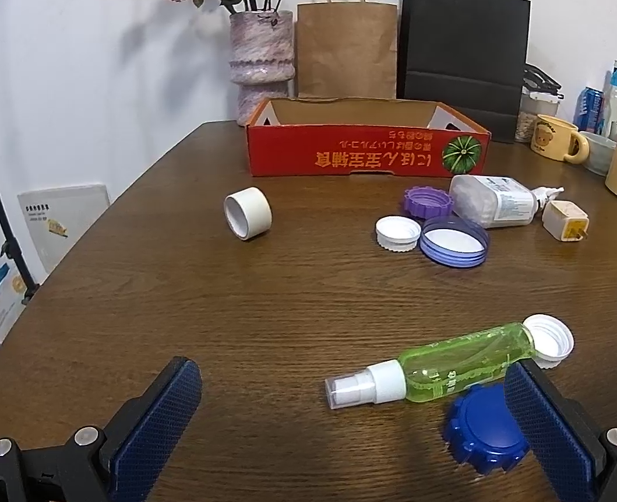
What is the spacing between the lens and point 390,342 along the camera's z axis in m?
0.23

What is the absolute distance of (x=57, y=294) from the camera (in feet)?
0.90

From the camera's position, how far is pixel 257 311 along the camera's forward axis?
258mm

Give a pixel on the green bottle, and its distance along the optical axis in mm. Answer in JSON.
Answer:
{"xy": [462, 363], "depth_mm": 181}

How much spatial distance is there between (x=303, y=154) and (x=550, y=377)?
36.8 cm

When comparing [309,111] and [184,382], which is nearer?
[184,382]

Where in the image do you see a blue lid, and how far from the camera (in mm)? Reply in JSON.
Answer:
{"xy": [489, 427], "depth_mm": 151}

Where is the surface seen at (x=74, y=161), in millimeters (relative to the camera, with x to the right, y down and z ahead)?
(-660, -244, 824)

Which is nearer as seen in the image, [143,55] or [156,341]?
[156,341]

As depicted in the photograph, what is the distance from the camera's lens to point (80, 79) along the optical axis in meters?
0.70

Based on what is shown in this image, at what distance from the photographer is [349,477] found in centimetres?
15.3

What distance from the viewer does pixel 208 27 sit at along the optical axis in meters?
0.65

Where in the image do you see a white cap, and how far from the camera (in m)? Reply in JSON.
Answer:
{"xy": [550, 341], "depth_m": 0.197}

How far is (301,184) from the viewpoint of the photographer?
440 millimetres

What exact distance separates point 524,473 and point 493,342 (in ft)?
0.27

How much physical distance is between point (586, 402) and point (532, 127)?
66.4cm

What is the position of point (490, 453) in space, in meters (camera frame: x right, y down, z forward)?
(0.087, 0.102, 0.141)

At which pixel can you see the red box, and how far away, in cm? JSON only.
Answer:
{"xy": [366, 159], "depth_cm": 44.8}

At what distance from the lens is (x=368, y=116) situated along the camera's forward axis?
0.62m

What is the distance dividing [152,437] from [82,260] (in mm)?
313

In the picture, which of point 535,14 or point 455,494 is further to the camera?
point 535,14
